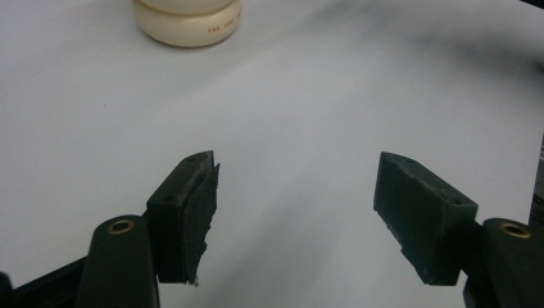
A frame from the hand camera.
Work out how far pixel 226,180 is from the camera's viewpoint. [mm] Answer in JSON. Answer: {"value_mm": 194}
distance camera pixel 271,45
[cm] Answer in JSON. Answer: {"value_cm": 28.4}
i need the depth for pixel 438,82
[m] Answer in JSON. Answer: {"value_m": 0.285}
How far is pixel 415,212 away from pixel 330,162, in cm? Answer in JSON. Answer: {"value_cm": 13.4}
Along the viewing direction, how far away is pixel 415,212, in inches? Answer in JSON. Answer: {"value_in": 3.1}
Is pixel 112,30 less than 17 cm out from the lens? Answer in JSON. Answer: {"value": false}
